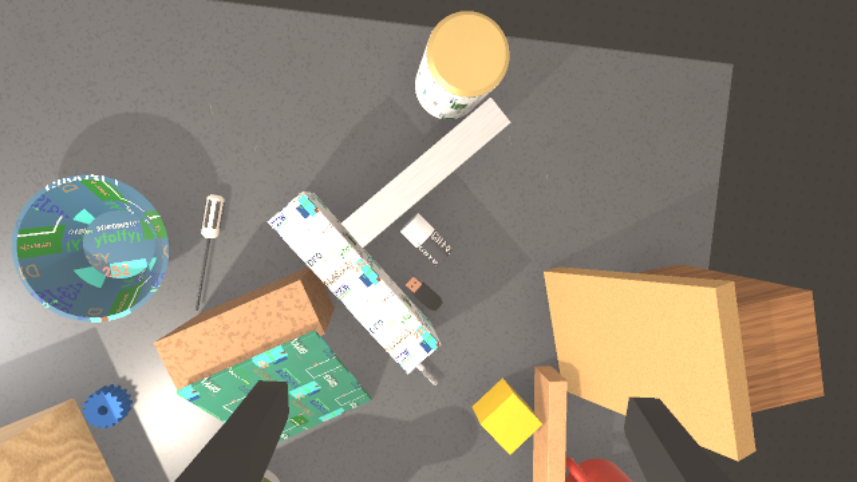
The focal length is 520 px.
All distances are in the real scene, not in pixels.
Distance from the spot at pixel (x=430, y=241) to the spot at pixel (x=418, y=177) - 0.108 m
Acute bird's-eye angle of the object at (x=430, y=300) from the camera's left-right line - 42°
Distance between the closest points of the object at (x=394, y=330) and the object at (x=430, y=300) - 0.006 m
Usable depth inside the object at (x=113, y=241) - 0.049 m
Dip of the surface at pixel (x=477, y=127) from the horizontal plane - 0°
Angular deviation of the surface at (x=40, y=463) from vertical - 0°
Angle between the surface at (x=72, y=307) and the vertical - 29°
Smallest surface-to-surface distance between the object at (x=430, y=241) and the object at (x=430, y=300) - 0.021 m
